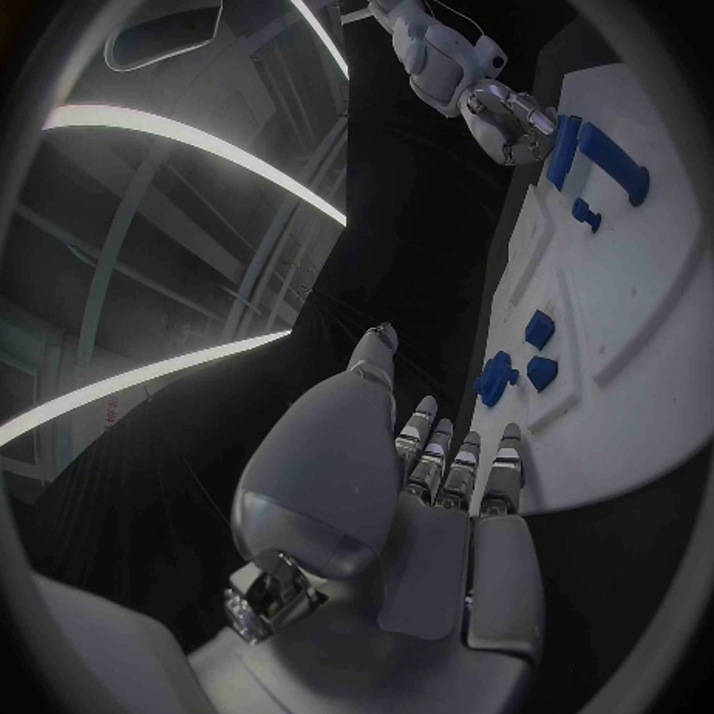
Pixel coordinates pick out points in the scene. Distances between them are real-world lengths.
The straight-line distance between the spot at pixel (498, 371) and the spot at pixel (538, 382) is 9.1 cm.
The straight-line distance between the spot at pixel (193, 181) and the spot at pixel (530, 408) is 287.4 cm.
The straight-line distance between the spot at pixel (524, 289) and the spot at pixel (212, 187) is 288.7 cm.
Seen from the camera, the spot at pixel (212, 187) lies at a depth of 179.9 cm.
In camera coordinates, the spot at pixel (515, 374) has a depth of 14.2 cm.
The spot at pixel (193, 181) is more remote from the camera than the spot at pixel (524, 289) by 139.1 cm.
